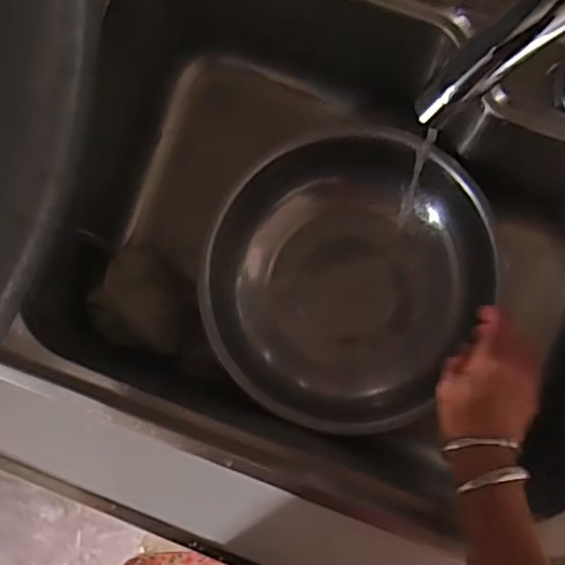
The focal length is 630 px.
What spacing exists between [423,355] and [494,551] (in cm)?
26.5

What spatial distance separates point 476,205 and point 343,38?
0.392 metres

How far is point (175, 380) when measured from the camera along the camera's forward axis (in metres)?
0.719

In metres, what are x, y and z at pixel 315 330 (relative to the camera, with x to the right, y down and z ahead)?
(0.037, 0.056, 0.704)

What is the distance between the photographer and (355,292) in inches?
27.27

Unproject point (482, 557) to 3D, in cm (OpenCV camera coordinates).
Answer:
(13.8, 19.0, 41.0)

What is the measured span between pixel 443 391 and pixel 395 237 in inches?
8.63

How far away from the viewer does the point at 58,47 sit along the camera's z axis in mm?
406

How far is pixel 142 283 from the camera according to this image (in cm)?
63.4

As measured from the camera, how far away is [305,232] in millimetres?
689

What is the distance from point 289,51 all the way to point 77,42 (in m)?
0.547

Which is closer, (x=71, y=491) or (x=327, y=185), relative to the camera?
(x=71, y=491)

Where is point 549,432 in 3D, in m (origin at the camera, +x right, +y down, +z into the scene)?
(0.269, 0.152, 0.612)

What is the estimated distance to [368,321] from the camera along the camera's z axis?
690 mm

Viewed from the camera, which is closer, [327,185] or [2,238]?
[2,238]

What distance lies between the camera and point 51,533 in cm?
123.6

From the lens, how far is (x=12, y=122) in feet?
1.361

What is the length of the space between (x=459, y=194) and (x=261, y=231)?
0.203 meters

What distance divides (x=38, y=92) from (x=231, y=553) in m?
0.369

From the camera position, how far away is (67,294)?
0.670 m

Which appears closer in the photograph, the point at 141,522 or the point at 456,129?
the point at 141,522

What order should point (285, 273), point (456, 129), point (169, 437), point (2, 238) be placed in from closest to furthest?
point (2, 238), point (169, 437), point (456, 129), point (285, 273)

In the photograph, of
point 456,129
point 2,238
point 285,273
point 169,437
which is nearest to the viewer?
point 2,238
